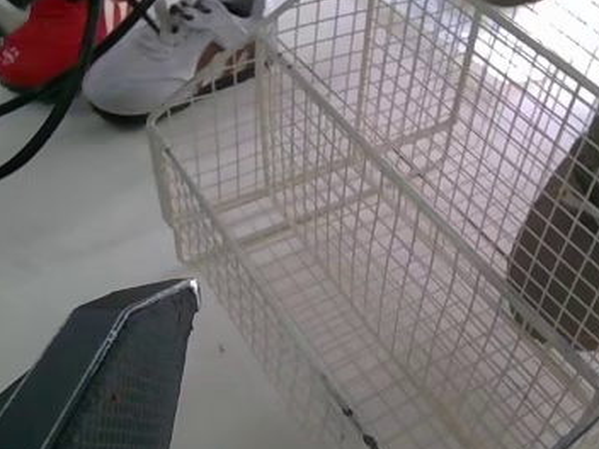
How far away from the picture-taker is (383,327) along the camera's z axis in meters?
0.403

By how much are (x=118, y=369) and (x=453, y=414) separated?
318mm

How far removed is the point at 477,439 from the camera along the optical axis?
348mm

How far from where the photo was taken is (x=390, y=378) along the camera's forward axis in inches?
14.86

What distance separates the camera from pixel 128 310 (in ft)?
0.265

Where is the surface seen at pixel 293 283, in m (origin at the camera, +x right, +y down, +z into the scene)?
(-0.003, 0.037, 0.427)

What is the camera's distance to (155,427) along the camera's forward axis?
85mm

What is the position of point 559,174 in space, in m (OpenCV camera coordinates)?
(0.122, -0.024, 0.306)

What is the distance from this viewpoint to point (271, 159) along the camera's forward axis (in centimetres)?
42.2

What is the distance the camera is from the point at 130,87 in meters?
0.507

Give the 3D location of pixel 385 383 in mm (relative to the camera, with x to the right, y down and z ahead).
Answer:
(49, 91, 375)

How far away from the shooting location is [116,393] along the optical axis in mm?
72

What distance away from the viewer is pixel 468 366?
1.252 feet
